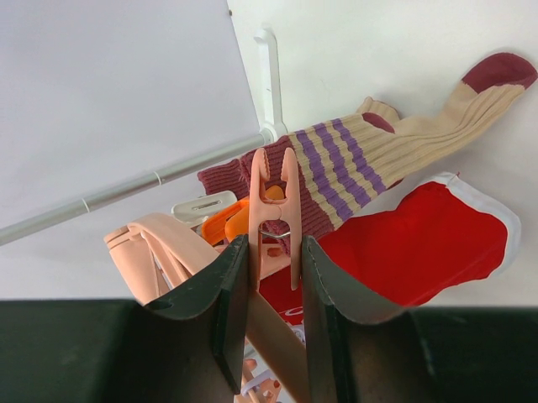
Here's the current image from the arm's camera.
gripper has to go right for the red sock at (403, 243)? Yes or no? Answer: yes
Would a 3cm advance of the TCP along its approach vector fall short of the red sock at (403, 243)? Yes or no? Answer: yes
